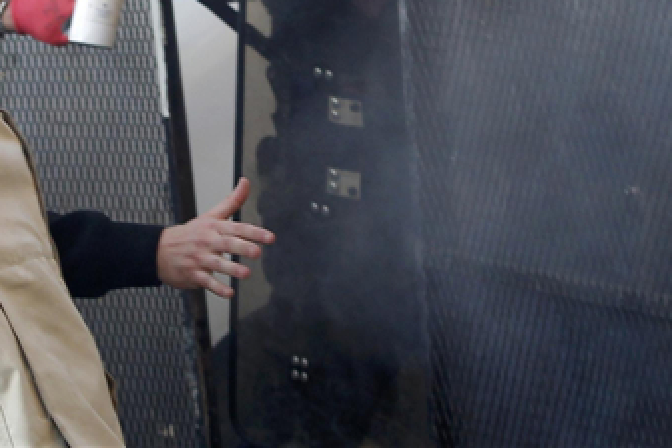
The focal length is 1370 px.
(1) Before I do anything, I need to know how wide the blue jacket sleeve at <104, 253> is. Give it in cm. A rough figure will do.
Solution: Looks like 12 cm.
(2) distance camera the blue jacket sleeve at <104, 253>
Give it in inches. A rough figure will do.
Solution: It's about 81 in away.
